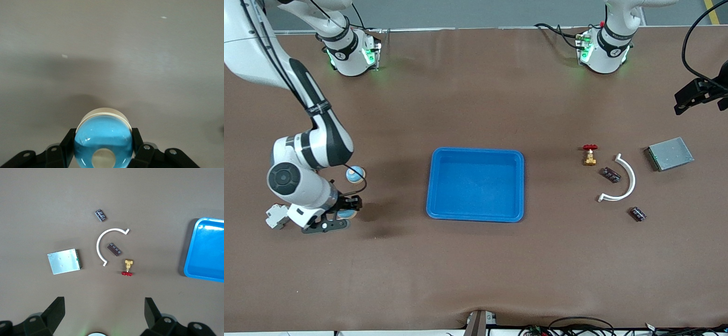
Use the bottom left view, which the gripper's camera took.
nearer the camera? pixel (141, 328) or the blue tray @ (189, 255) The blue tray @ (189, 255)
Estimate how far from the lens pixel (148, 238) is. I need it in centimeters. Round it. About 61 centimeters
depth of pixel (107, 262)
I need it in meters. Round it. About 0.64 meters
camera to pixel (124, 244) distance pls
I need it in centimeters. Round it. About 62 centimeters
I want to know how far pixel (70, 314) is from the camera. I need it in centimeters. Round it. About 69 centimeters
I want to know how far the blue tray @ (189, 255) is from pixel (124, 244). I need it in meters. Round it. About 0.28 meters
